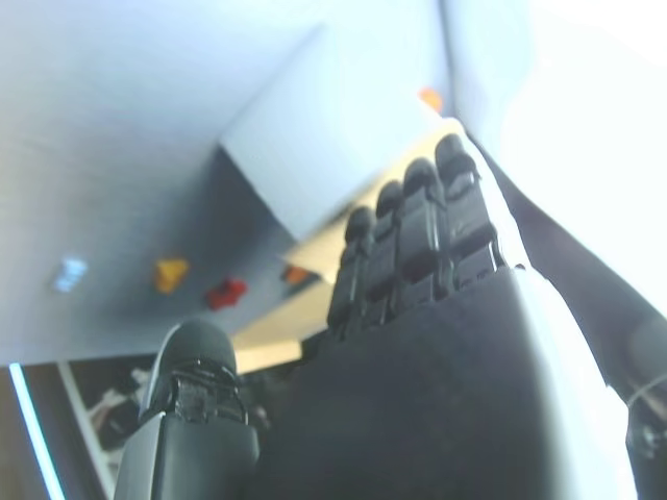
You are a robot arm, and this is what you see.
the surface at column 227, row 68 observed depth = 269 mm
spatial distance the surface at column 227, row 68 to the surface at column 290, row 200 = 114 mm
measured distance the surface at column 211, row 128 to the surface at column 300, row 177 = 98 mm
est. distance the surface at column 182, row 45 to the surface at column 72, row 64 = 69 mm
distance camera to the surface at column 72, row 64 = 207 mm
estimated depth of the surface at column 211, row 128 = 300 mm
